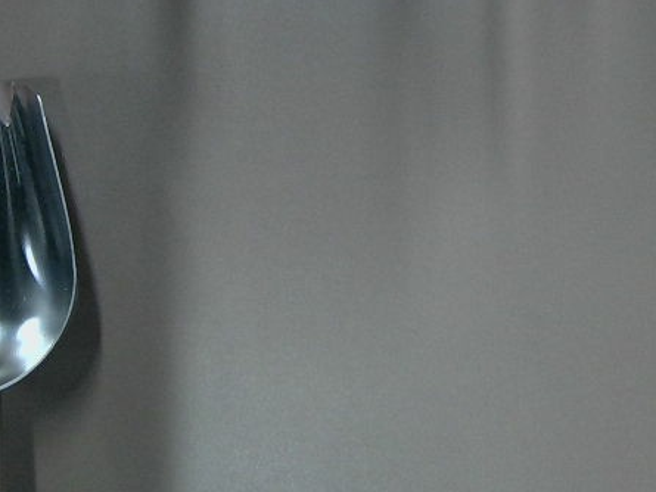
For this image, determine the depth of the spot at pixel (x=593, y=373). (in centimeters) 35.4 cm
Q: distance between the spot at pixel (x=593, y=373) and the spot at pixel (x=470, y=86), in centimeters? 15.6 cm
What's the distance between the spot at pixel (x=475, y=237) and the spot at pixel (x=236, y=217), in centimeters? 11.9 cm
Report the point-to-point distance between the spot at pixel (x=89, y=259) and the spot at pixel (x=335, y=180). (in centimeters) 12.9 cm
